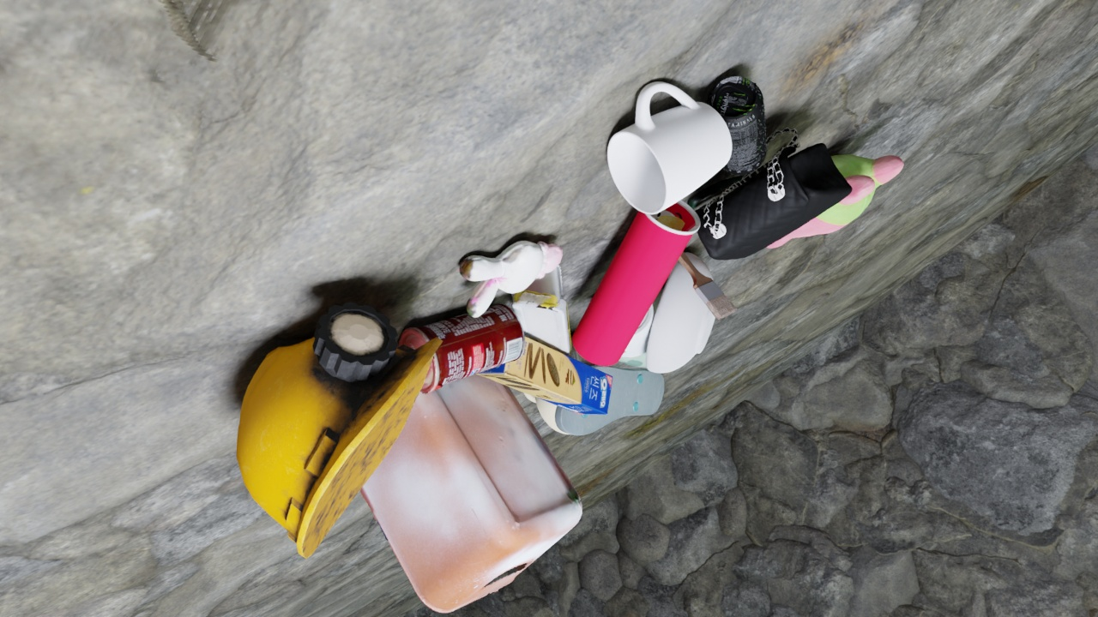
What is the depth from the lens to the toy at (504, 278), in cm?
80.6
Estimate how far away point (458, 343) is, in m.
0.825
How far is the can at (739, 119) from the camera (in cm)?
78.5
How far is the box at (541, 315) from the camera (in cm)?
96.3
